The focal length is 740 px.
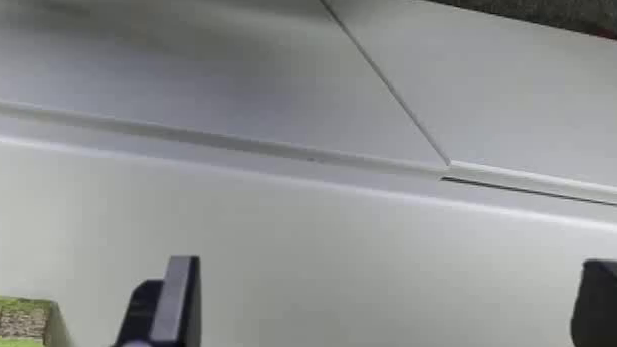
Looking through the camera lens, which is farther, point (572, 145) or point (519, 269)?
point (572, 145)

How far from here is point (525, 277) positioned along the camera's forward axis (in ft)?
1.69

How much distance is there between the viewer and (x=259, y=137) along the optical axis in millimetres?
468

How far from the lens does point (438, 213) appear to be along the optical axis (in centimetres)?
47.8

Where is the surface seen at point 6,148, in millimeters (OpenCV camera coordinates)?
(-171, -14, 408)

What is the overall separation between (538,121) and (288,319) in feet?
1.03

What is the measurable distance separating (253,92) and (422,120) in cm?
13.6

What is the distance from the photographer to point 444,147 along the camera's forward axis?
0.54 meters

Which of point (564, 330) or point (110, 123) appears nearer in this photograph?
point (110, 123)

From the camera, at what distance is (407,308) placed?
508 mm

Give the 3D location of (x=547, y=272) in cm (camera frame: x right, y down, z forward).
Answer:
(16.3, 6.8, 51.6)

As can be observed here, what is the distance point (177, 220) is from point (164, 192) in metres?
0.02

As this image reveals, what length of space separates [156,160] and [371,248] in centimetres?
15.1

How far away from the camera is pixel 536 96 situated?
0.76 metres

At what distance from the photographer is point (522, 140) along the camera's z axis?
603 millimetres

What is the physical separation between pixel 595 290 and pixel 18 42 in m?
0.47

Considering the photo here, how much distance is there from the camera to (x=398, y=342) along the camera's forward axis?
0.52m

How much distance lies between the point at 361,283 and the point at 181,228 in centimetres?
12.7

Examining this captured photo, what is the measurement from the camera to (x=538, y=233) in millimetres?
500

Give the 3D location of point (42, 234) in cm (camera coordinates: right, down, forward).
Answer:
(-16.0, 3.7, 43.4)

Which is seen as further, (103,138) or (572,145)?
(572,145)
